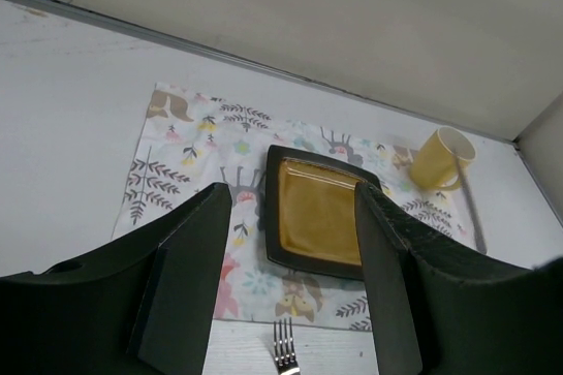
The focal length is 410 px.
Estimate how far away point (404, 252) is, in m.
0.081
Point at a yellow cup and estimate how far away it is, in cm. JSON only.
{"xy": [434, 165], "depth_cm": 69.0}
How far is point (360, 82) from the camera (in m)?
0.860
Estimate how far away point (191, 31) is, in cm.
72.5
